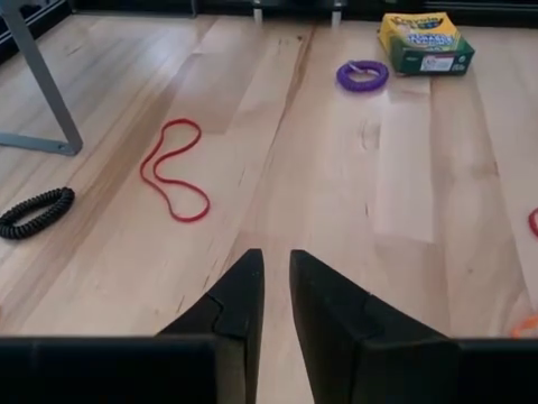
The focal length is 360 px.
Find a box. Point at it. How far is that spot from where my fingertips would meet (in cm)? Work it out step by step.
Where the fingertips would meet: at (278, 268), depth ≈ 11.0 cm
Box: at (427, 48), depth ≈ 37.4 cm
Ahead = object depth − fingertip depth = 37.4 − 11.0 = 26.4 cm
Right of the fingertips ≈ 17.9 cm
Down from the fingertips ≈ -18.1 cm
Distance = √(ahead² + right² + down²) = √(26.4² + 17.9² + (-18.1)²) = 36.7 cm
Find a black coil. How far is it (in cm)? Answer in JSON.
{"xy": [58, 198], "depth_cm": 29.4}
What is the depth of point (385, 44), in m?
0.422
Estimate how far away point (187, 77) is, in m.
0.415
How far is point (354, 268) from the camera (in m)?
0.238
